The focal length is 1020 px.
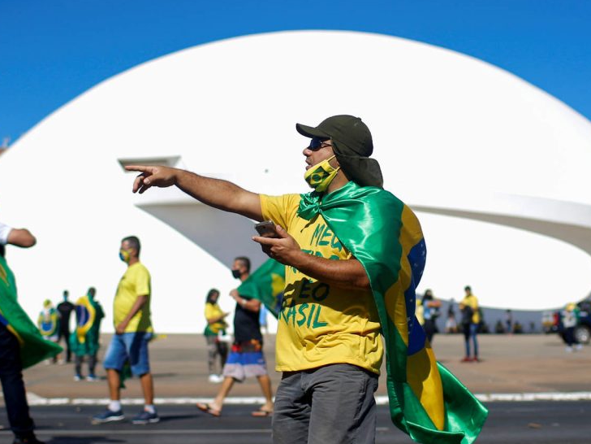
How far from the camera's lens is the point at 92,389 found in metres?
14.7

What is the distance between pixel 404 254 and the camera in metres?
4.01

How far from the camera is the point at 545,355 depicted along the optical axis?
2441cm

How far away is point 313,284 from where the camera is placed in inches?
155

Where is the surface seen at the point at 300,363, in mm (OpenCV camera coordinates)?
(20, 539, 3866)

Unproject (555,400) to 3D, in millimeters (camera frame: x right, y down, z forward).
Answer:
(3402, 2332, 13268)

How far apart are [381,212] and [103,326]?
39.1 meters

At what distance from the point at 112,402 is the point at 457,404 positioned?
6.39m

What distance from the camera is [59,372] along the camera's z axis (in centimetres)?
1893

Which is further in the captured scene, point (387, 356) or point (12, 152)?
point (12, 152)

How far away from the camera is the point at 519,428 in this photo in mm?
10003

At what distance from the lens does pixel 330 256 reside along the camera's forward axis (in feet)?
12.7

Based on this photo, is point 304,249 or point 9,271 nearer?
point 304,249

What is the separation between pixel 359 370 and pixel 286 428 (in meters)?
0.39

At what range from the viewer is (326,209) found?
12.9ft

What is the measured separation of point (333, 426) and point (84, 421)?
730 centimetres

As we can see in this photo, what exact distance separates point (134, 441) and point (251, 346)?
2.26m

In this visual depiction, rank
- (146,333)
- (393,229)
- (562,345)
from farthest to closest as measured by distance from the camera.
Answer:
(562,345), (146,333), (393,229)

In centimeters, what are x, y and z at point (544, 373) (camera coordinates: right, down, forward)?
(438, 266, 1785)

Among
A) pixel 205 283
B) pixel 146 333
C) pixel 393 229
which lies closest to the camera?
pixel 393 229

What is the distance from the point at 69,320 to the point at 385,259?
18.3 metres

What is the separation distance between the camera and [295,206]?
165 inches

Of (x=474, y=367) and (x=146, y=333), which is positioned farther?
(x=474, y=367)
